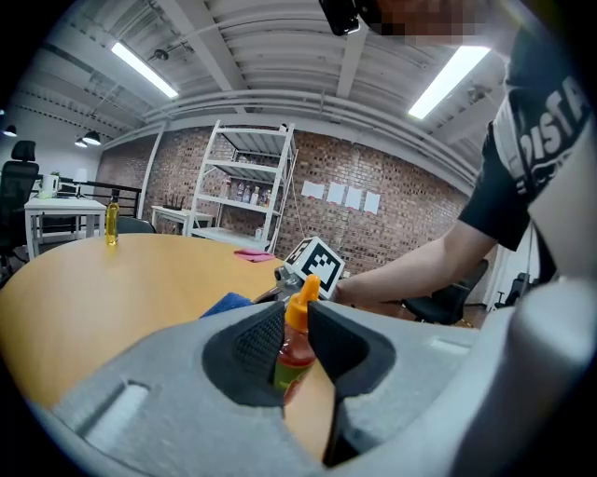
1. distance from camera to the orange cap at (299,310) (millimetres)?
110 mm
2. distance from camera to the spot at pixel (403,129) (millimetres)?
1481 mm
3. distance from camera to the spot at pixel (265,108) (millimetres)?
1792 mm
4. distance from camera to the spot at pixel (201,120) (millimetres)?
1892 mm
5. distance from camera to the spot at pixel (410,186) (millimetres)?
1842 mm
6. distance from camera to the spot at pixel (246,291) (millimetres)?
374 mm
